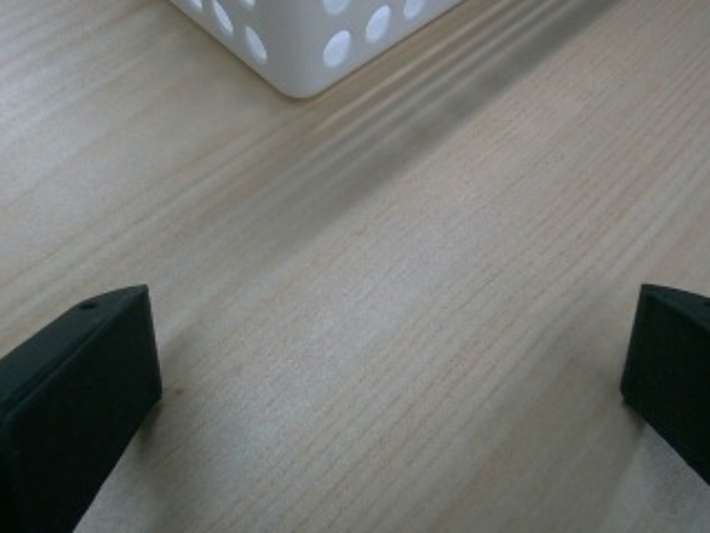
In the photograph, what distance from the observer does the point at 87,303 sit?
74 mm

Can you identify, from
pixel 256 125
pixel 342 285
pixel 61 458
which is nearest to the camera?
pixel 61 458

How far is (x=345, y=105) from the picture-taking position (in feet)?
0.431

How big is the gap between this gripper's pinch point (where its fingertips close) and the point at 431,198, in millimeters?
25

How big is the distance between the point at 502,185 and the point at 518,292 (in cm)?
2.9

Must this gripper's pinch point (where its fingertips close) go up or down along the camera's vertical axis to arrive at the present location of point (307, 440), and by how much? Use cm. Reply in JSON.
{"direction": "down", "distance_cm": 2.7}

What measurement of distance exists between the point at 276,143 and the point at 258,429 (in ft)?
0.235

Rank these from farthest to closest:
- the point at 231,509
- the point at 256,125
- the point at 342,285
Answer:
the point at 256,125 > the point at 342,285 > the point at 231,509

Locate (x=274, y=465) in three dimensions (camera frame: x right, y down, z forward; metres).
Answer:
(-0.015, 0.037, 0.089)

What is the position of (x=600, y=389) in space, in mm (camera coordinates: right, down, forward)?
(49, 25, 97)

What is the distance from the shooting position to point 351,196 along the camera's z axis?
0.118 metres

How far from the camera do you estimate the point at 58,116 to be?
0.128 meters

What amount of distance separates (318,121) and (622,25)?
0.331 ft

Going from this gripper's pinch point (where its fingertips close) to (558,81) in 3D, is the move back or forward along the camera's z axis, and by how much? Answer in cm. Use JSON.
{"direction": "forward", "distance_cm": 2.4}

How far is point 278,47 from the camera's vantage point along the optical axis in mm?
117

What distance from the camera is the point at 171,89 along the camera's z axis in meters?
0.133

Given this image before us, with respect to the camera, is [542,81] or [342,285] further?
[542,81]

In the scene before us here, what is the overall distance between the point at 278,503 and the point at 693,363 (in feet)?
0.232

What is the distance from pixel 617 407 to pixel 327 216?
74mm

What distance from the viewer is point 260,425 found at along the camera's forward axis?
9.3 cm

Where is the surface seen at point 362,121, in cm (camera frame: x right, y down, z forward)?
(0.2, -3.9, 12.9)

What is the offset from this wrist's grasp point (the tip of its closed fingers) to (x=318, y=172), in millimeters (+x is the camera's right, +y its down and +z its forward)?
(-18, -30, 8)

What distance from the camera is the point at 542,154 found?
4.90 inches

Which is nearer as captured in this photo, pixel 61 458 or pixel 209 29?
pixel 61 458

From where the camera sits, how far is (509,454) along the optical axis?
0.091 m

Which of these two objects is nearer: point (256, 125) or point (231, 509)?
point (231, 509)

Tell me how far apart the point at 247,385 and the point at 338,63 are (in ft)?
0.272
